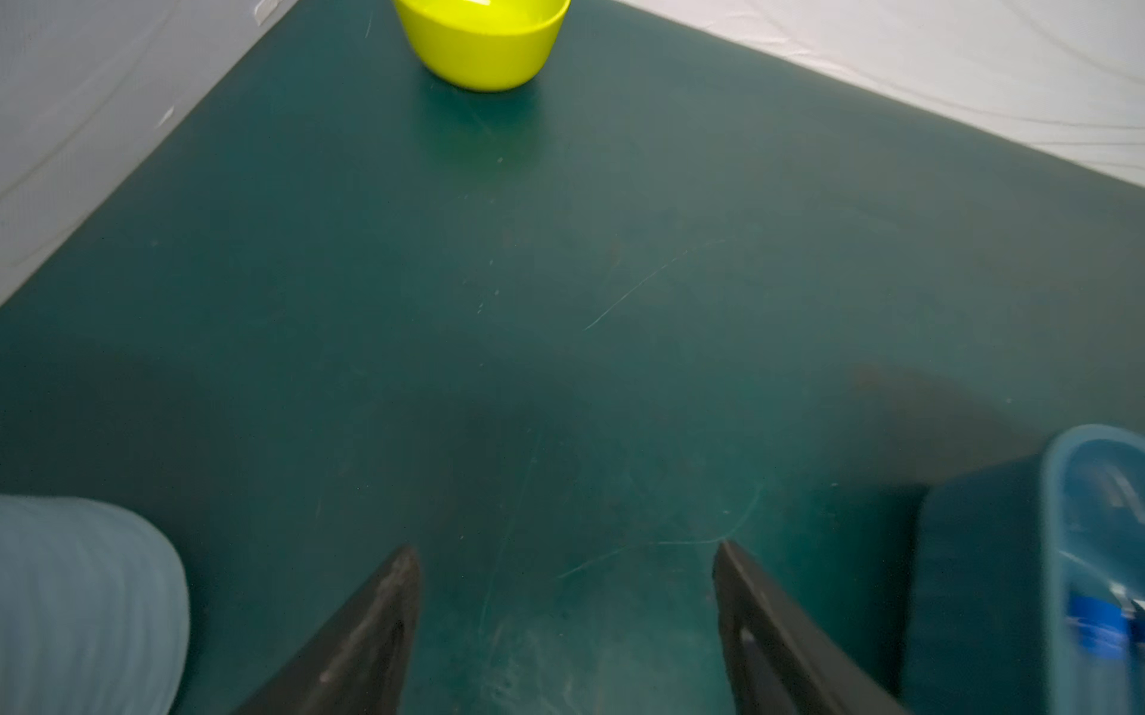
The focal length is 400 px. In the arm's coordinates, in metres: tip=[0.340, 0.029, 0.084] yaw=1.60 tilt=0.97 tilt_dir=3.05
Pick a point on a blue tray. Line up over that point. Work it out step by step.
Blue tray: pixel (1039, 519)
Where the gripper would land: (534, 572)
Offset right in the picture ~ 0.167 m
Offset up in the picture ~ 0.014 m
Picture right, in the arm's axes = (cos(yaw), sin(yaw)) = (cos(1.60), sin(1.60)) = (-0.029, 1.000)
Picture up, in the arm's axes = (-sin(yaw), cos(yaw)) = (-1.000, -0.029)
Move = offset right * picture right + offset up * picture up = 0.167 * (-0.029, 1.000) + 0.014 * (-1.000, -0.029) = (-0.019, 0.167) m
New position = tip + move = (0.340, 0.029) + (-0.019, 0.167) = (0.321, 0.196) m
Distance to move = sqrt((-0.019)**2 + 0.167**2) = 0.168 m
Lined up already (within 0.02 m)? 0.168 >= 0.02, so no
